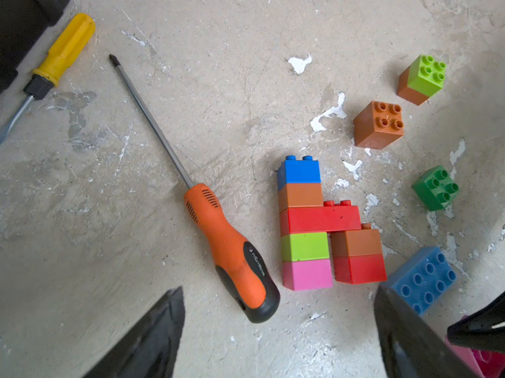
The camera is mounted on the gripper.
Is the pixel column number of the green brick located at x=436, y=188 lower than that of the image's centre column? no
A cursor meant for the pink lego brick located at x=305, y=274 was placed on the green brick located at x=436, y=188 by mistake. Which direction, as seen in this photo, corrects it: right or left? left
Imagine a barrier running down the left edge of the frame. Which would be nearer to it sideways, the blue brick located at x=423, y=279 or the pink lego brick located at x=305, y=274? the pink lego brick
